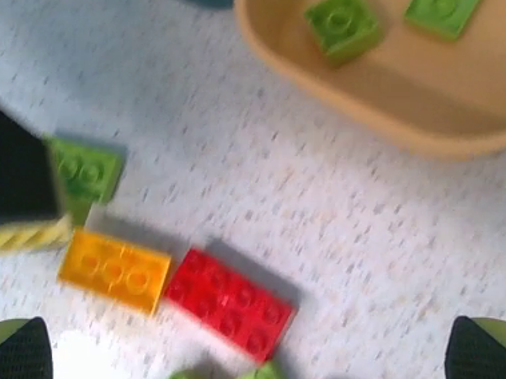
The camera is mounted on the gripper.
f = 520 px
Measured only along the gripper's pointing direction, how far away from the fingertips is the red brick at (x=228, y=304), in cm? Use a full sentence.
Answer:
In the pointing direction, the distance still to close between the jaws and the red brick at (x=228, y=304) is 13.6cm.
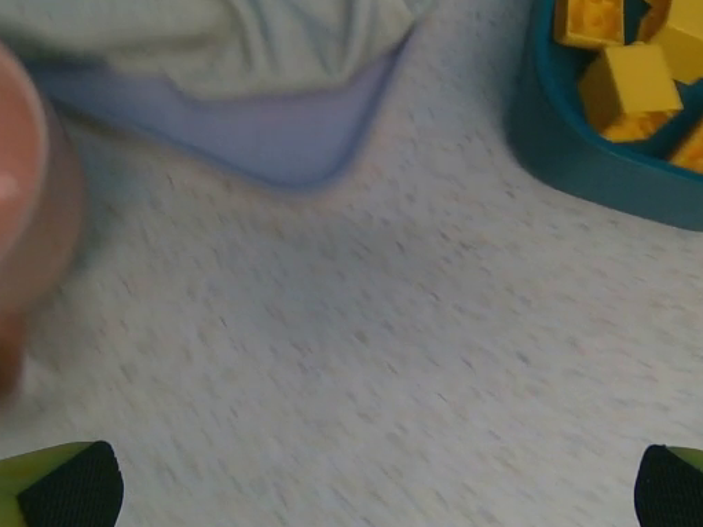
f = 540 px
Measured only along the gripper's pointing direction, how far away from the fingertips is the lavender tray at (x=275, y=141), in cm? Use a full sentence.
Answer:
In the pointing direction, the distance still to close between the jaws and the lavender tray at (x=275, y=141) is 20.6cm.
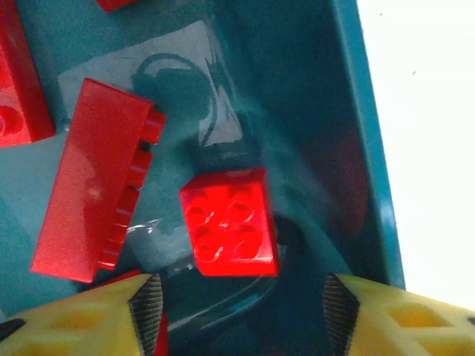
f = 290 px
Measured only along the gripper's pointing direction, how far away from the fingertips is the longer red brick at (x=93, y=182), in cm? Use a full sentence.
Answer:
In the pointing direction, the distance still to close between the jaws and the longer red brick at (x=93, y=182) is 1.1cm.
